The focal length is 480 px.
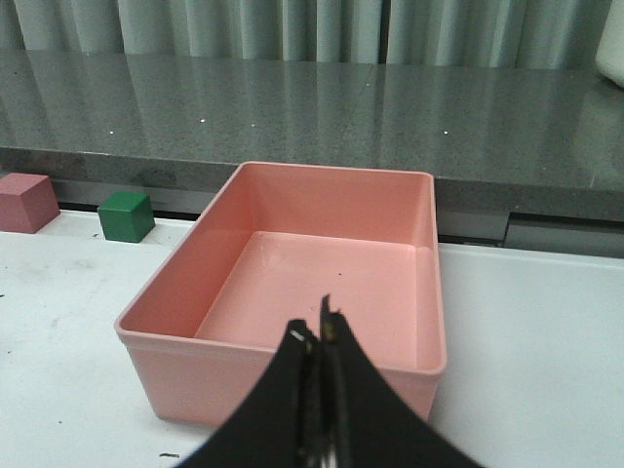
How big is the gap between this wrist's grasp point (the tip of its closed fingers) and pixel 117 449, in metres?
0.338

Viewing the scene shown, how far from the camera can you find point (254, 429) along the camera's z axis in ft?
0.232

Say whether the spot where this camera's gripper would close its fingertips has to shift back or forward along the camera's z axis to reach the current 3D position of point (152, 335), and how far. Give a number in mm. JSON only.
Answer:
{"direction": "forward", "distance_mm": 228}

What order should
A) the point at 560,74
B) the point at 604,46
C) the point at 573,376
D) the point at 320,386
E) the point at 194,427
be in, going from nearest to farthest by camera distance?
the point at 320,386 → the point at 194,427 → the point at 573,376 → the point at 604,46 → the point at 560,74

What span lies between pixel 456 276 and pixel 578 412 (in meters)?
0.196

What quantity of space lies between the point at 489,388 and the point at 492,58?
35.19 inches

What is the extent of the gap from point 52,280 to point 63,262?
3.6 centimetres

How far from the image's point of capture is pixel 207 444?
0.068m

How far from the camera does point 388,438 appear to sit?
0.221 ft

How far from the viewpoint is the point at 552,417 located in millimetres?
402

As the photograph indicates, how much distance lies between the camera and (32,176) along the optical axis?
67.6cm

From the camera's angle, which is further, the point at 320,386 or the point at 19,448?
the point at 19,448

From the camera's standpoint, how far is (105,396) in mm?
425

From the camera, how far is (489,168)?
61.4 cm

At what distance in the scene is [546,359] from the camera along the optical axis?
0.459 m

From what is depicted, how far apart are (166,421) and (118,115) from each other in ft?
1.844

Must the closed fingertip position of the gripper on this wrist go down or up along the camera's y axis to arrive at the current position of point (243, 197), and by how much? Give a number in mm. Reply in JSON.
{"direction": "up", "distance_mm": 63}

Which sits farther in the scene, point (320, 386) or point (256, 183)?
point (256, 183)

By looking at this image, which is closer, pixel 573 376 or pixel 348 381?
pixel 348 381

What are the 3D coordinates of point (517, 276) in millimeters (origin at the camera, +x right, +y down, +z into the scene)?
(246, 63, 570)

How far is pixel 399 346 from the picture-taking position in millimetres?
469

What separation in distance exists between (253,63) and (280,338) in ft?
2.695

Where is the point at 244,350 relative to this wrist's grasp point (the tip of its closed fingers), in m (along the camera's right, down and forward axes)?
(-0.048, 0.057, 0.216)

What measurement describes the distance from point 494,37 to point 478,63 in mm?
67

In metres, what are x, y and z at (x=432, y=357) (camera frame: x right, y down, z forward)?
(0.090, 0.098, 0.352)

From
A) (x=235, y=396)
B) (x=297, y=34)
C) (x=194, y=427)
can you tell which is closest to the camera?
(x=235, y=396)

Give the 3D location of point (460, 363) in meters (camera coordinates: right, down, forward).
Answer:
(0.143, 0.132, 0.455)
